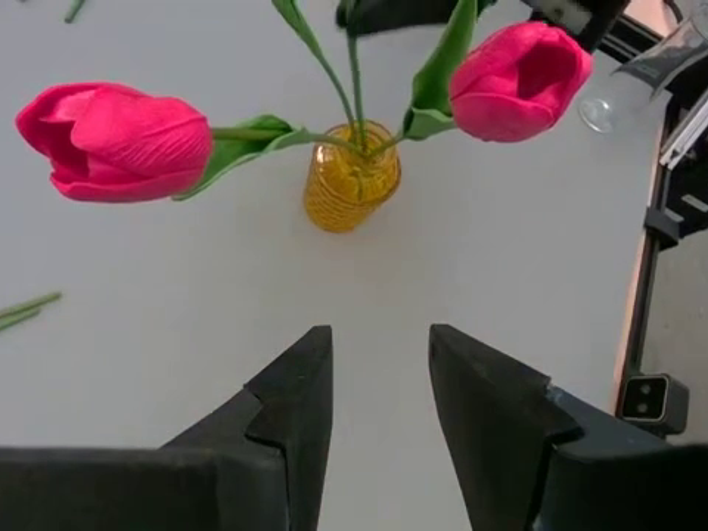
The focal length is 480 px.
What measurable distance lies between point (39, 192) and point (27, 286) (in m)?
0.078

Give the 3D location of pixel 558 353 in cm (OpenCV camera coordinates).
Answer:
(19.6, 8.4, 46.5)

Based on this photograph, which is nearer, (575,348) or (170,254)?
(170,254)

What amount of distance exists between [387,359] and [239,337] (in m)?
0.126

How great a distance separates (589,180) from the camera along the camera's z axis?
54.8 centimetres

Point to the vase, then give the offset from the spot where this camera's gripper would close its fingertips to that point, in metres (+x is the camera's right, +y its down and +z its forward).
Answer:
(353, 180), offset (-0.006, -0.084, 0.253)

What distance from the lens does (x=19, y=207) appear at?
0.360 meters

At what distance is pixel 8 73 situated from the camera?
0.390 meters

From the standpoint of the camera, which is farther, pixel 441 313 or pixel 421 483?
pixel 441 313

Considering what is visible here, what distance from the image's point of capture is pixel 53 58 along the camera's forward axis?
406mm

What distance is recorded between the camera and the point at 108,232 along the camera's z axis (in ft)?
1.230

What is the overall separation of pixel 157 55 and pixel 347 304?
291 millimetres

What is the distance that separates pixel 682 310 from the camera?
1.647 m

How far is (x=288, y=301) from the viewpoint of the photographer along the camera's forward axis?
40.1 cm

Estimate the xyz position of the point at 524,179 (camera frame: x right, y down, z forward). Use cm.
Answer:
(18.2, -9.2, 52.0)

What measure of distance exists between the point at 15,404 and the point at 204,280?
0.156 meters

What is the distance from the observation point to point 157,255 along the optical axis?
38.1 centimetres

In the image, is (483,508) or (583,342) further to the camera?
(583,342)
